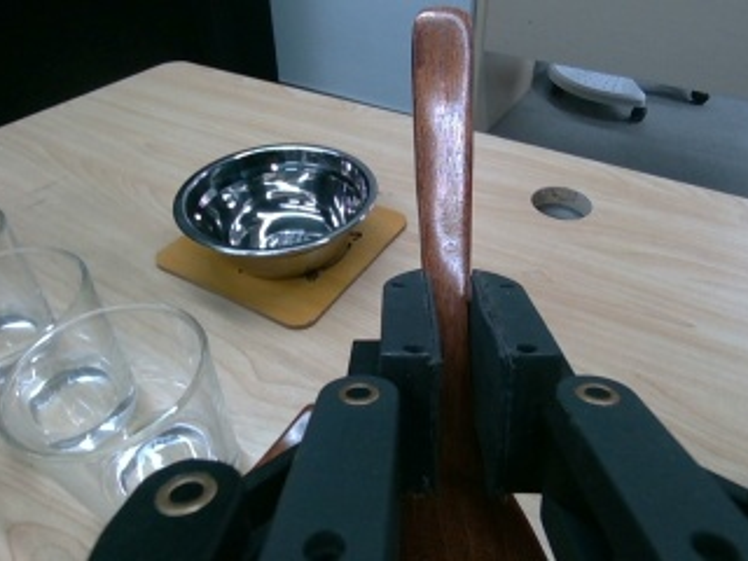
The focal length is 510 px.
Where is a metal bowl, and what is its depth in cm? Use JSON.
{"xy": [274, 204], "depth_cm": 38.8}
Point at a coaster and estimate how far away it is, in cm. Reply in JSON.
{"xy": [291, 300], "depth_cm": 33.3}
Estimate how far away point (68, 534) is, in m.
0.23
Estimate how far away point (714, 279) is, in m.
0.35
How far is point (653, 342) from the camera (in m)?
0.31
